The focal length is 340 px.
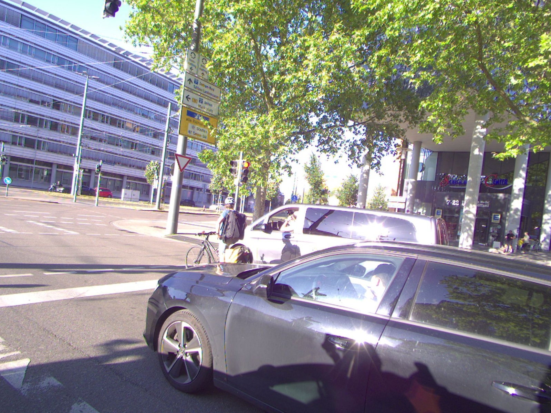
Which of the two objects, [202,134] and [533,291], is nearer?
[533,291]

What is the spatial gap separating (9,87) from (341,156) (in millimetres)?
54695

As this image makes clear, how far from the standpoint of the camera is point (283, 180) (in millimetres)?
14903

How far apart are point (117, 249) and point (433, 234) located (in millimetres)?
8089

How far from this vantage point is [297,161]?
52.2 feet

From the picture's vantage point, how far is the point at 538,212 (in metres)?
32.4

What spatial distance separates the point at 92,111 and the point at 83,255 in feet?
196

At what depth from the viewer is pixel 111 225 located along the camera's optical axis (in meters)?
16.6

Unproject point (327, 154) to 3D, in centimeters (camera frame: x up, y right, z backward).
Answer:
(301, 318, -2065)

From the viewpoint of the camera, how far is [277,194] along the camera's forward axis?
51661 mm

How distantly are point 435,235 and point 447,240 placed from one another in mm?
945

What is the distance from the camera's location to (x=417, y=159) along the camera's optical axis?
34.7 metres

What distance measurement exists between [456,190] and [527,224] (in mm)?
7197

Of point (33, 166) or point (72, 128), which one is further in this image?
point (72, 128)

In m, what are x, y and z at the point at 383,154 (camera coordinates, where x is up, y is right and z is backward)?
(3.34, 7.15, -22.49)

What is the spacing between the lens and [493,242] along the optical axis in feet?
97.0

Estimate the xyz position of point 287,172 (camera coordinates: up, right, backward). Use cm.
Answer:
(159, 61, -1669)

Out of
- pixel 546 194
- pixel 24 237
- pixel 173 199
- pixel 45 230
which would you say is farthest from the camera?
pixel 173 199

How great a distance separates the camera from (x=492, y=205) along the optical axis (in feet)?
100

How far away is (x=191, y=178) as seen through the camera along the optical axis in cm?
7817

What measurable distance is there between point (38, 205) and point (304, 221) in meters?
20.3

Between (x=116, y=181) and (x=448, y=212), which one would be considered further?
(x=116, y=181)

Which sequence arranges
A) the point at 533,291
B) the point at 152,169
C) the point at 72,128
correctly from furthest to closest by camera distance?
1. the point at 72,128
2. the point at 152,169
3. the point at 533,291
